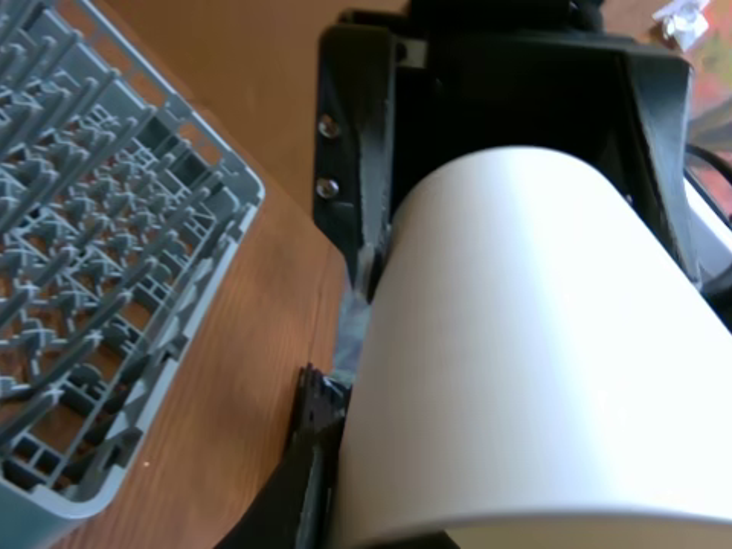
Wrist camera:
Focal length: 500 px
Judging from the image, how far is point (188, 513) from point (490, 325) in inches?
17.0
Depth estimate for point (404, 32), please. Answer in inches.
6.1
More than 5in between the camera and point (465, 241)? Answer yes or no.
No.
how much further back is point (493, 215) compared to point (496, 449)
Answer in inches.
1.6
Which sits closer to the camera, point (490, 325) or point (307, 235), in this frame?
point (490, 325)
